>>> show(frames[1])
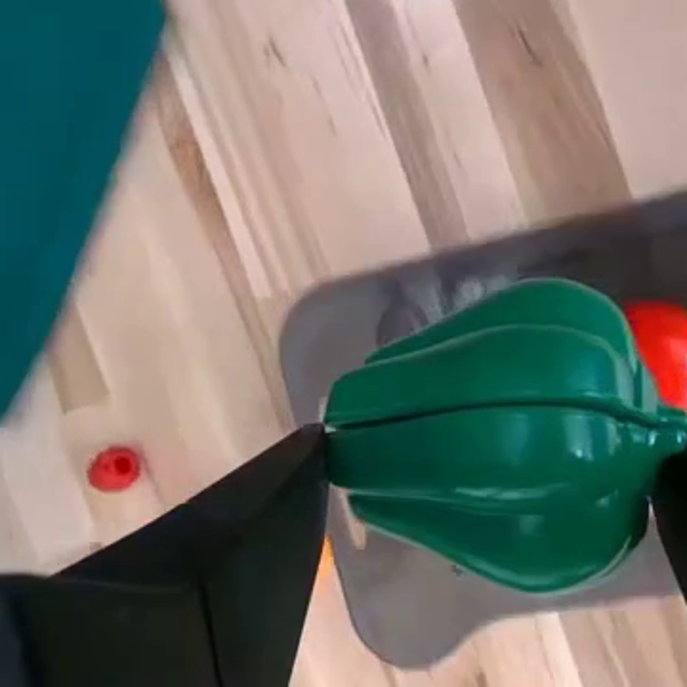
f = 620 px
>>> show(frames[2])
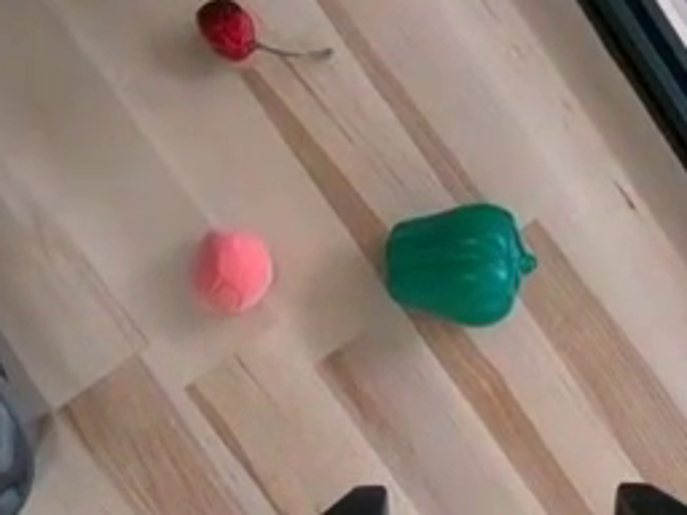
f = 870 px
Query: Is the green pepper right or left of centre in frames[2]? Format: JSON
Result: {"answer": "right"}
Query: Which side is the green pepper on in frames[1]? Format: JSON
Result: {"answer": "right"}
